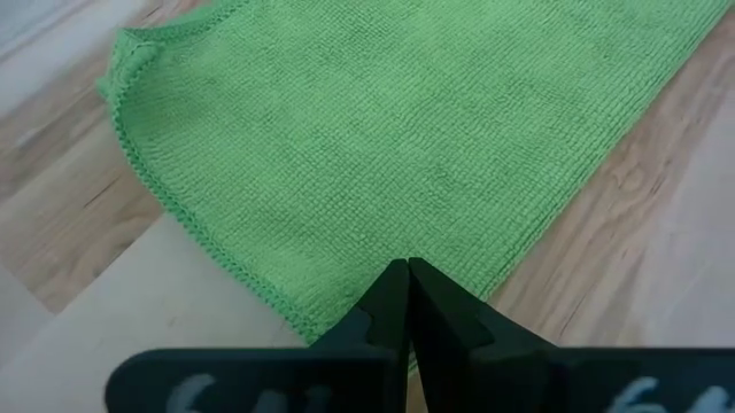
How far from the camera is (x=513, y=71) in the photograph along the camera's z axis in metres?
0.142

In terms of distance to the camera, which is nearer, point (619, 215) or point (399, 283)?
point (399, 283)

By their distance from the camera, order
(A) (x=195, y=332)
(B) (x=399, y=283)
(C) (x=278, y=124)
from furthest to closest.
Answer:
(C) (x=278, y=124) > (A) (x=195, y=332) > (B) (x=399, y=283)

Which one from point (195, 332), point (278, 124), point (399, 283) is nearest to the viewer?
point (399, 283)

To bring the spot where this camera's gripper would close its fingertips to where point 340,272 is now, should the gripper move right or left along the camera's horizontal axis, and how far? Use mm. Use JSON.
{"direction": "left", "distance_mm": 19}

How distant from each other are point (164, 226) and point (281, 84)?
0.065 metres

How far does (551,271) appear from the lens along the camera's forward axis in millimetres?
120

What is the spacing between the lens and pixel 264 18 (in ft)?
0.478

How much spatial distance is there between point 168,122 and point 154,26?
0.169 feet

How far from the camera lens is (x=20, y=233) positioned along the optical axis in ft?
0.393

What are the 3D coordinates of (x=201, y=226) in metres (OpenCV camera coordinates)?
(-0.054, 0.005, 0.118)

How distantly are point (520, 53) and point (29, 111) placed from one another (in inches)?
7.33

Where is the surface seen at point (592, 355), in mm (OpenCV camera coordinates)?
(21, 14, 35)

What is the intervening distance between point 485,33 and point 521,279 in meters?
0.097

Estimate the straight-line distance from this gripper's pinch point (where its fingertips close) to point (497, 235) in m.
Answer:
0.035

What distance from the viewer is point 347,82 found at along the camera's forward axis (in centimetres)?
13.9

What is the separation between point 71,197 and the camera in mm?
124

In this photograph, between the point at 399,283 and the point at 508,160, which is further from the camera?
the point at 508,160

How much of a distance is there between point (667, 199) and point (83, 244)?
7.80 inches

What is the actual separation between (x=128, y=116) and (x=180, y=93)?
0.063 feet

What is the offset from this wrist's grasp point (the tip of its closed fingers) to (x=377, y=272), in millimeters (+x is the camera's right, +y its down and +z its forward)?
(-8, 0, 7)

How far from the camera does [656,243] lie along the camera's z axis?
0.405 ft

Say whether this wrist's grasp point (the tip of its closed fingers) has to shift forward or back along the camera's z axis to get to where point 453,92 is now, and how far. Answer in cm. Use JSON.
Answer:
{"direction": "forward", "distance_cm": 2.9}

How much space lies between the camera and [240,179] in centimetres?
12.5

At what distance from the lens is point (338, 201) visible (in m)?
0.122

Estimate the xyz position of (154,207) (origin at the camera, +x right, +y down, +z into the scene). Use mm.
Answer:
(-72, -1, 124)
